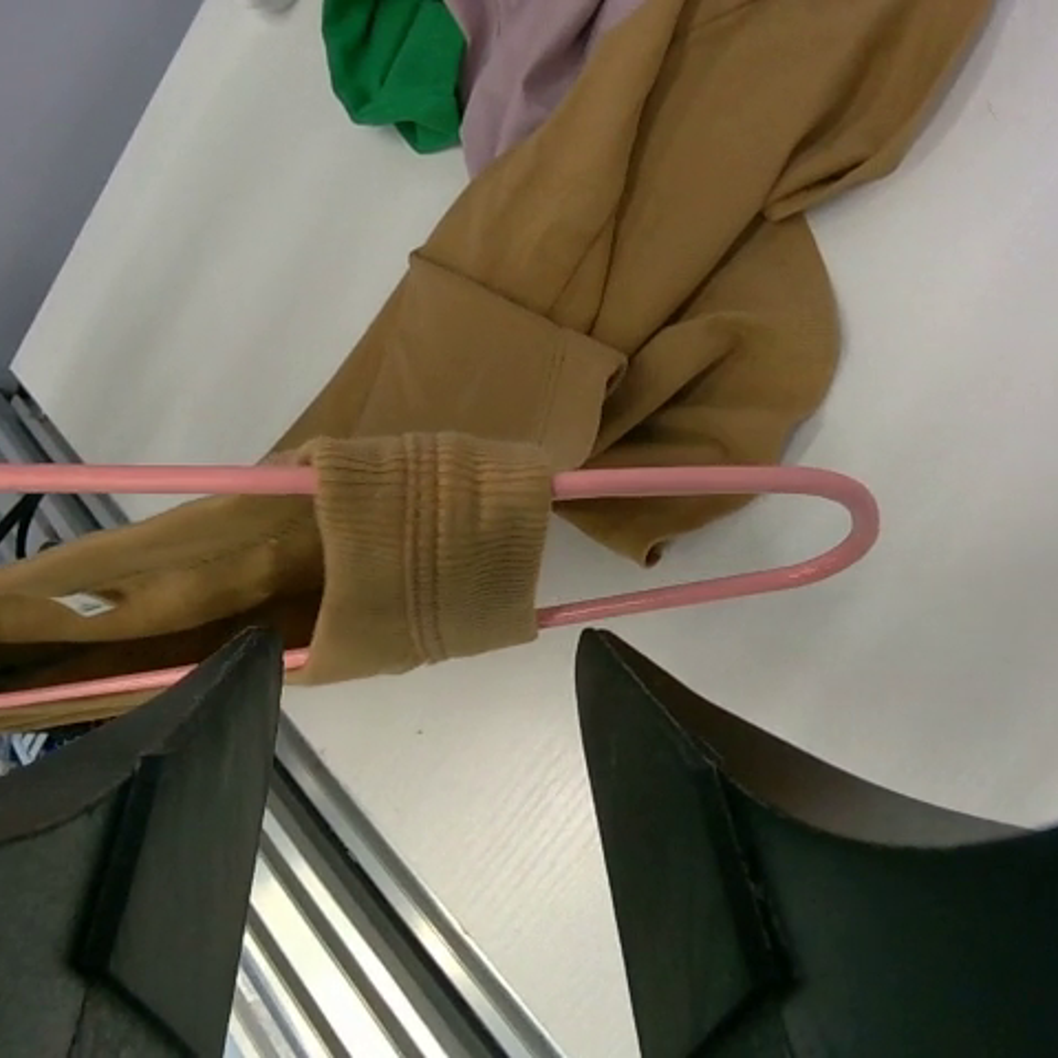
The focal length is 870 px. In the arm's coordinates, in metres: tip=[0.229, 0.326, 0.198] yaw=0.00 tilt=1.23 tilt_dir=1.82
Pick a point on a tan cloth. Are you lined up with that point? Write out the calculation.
Tan cloth: at (616, 303)
Spot straight below the gripper: (740, 718)
Offset right in the image ~ -0.024 m
Offset up in the image ~ 0.157 m
Image right, in the arm's axes = (cos(yaw), sin(yaw)) = (cos(0.00), sin(0.00)) = (1.000, 0.000)
Image up, in the arm's axes = (-sin(yaw), cos(yaw)) = (0.000, 1.000)
Move = offset right * image right + offset up * image up = -0.024 * (1.000, 0.000) + 0.157 * (0.000, 1.000) = (-0.024, 0.157) m
New position = tip + move = (0.229, 0.326) + (-0.024, 0.157) = (0.205, 0.483) m
Distance to move = sqrt((-0.024)**2 + 0.157**2) = 0.159 m
Lined up (within 0.02 m)? 0.159 >= 0.02, so no
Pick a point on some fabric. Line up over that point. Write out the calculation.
Fabric: at (395, 54)
Spot straight below the gripper: (740, 718)
Offset right in the image ~ -0.124 m
Offset up in the image ~ 0.328 m
Image right, in the arm's axes = (cos(yaw), sin(yaw)) = (cos(0.00), sin(0.00)) = (1.000, 0.000)
Image up, in the arm's axes = (-sin(yaw), cos(yaw)) = (0.000, 1.000)
Move = offset right * image right + offset up * image up = -0.124 * (1.000, 0.000) + 0.328 * (0.000, 1.000) = (-0.124, 0.328) m
New position = tip + move = (0.229, 0.326) + (-0.124, 0.328) = (0.105, 0.654) m
Distance to move = sqrt((-0.124)**2 + 0.328**2) = 0.351 m
Already lined up (within 0.02 m)? 0.351 >= 0.02, so no
